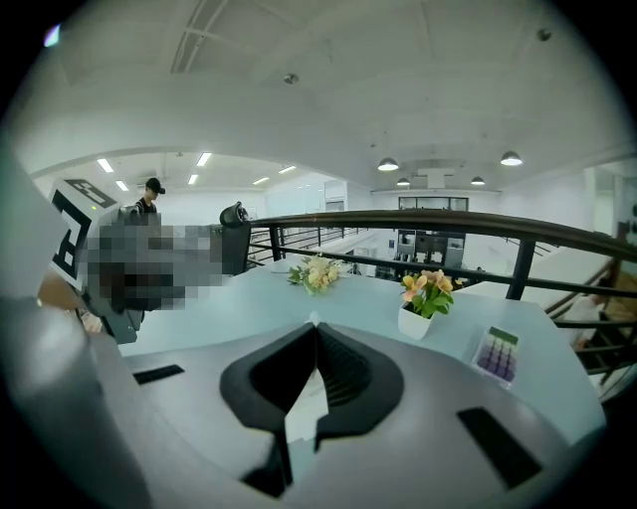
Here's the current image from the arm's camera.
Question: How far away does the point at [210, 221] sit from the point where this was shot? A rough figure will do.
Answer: 187 inches from the camera.

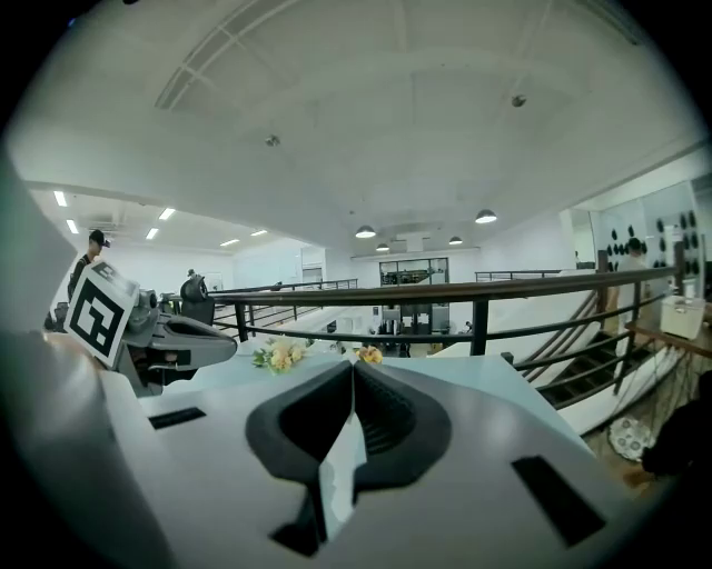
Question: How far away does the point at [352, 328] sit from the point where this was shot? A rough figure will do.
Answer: 274 inches from the camera.

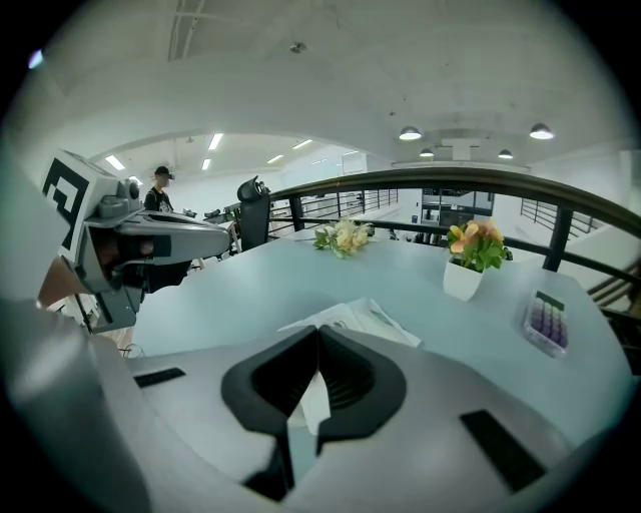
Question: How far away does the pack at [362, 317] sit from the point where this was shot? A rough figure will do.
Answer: 7 inches from the camera.

